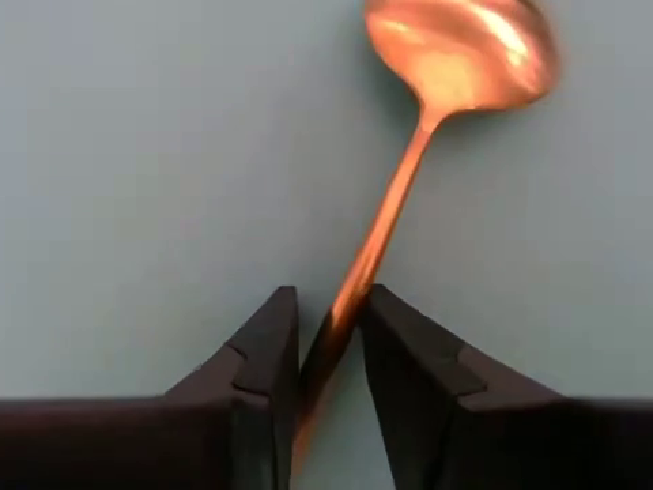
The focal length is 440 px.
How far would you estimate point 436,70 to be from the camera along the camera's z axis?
0.10 m

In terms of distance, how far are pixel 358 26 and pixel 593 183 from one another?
0.219ft

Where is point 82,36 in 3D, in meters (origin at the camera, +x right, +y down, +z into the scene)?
(-0.063, -0.054, 0.108)

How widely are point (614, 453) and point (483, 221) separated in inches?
2.80

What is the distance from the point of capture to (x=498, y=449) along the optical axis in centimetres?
5.4

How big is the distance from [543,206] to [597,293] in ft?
0.07

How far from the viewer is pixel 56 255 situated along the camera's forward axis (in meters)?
0.10

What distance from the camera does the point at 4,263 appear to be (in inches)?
4.00

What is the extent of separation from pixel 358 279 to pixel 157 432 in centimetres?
6.8

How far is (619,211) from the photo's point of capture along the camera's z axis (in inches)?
4.17

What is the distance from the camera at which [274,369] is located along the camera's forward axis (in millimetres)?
67

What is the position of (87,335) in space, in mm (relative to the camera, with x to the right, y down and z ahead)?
(-57, 21, 100)

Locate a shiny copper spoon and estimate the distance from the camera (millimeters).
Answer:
[460, 55], 100 millimeters

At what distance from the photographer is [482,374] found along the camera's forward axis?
6.8 centimetres

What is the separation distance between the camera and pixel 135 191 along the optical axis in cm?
10.4
